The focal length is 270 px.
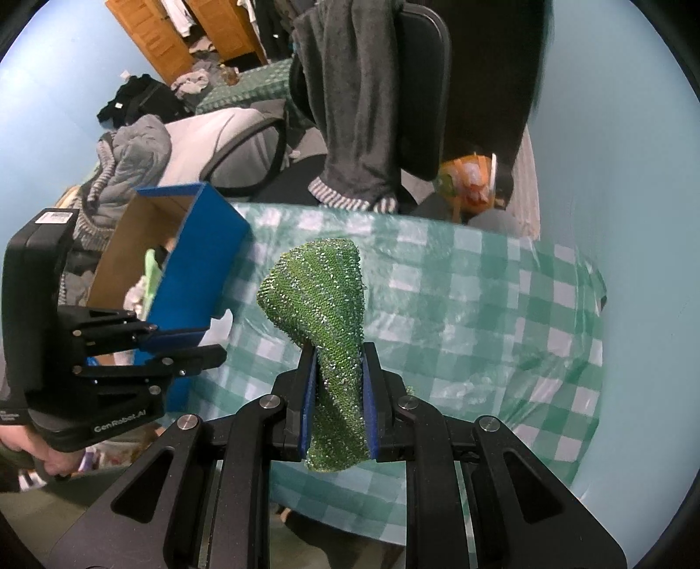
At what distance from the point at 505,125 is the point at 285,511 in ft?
3.891

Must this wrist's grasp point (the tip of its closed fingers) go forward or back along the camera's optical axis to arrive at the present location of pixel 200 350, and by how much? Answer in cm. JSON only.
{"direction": "forward", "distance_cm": 2.8}

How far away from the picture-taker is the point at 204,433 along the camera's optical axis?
6.5 cm

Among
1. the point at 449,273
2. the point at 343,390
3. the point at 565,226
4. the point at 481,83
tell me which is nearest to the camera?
the point at 343,390

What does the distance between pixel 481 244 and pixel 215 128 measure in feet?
4.116

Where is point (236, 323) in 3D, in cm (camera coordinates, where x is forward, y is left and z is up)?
(33.9, 13.5, -5.3)

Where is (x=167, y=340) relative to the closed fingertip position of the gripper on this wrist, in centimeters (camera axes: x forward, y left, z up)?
(2.8, 11.9, -0.3)

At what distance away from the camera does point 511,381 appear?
0.227 m

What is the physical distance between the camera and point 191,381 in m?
0.326

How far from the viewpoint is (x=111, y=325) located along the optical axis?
136 mm

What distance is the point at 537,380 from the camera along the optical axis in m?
0.217

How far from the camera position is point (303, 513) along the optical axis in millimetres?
227

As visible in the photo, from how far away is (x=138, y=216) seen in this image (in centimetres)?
38.6

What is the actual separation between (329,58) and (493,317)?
21.89 inches

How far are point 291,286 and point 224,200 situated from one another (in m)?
0.282

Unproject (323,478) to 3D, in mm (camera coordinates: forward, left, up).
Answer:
(241, 16, -215)

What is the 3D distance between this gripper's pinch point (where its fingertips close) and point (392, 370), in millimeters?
160

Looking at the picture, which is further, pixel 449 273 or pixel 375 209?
pixel 375 209

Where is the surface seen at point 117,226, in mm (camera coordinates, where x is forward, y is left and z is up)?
(349, 388, 99)

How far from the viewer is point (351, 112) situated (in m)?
0.499

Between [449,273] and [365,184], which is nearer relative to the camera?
[449,273]

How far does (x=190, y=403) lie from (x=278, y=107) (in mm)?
1533

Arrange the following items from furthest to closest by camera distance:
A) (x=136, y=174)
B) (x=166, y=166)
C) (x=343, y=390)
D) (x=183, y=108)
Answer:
(x=183, y=108) > (x=166, y=166) > (x=136, y=174) > (x=343, y=390)

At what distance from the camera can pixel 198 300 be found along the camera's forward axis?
1.060ft

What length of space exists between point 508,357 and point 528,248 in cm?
13.5

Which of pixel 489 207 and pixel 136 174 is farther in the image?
pixel 136 174

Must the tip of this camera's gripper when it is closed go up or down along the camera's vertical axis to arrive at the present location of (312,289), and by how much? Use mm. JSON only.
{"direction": "up", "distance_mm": 34}
